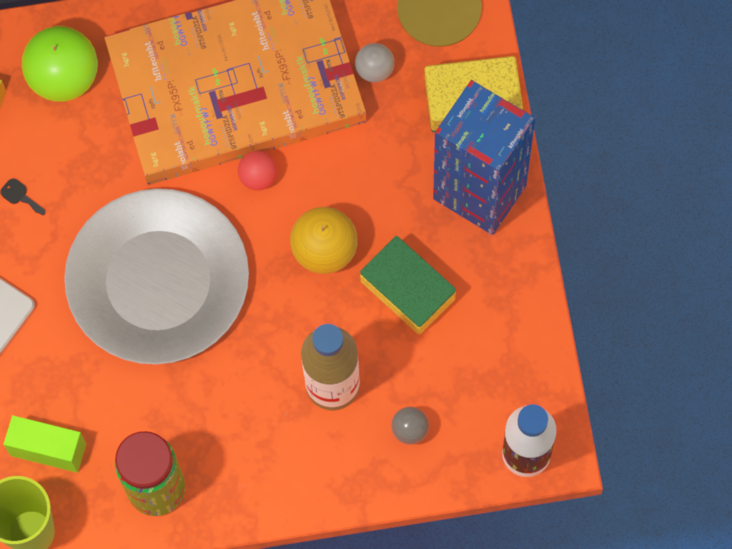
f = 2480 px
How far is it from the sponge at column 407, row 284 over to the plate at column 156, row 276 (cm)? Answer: approx. 27 centimetres
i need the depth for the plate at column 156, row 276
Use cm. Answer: approx. 266 centimetres
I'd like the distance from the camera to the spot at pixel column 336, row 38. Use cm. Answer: approx. 271 centimetres
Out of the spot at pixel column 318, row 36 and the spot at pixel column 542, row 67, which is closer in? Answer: the spot at pixel column 318, row 36
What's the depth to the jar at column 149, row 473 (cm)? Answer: approx. 246 centimetres
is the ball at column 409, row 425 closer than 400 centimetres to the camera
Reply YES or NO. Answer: YES
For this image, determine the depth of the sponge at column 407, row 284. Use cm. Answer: approx. 262 centimetres
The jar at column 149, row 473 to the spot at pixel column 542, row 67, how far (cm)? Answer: approx. 136 centimetres
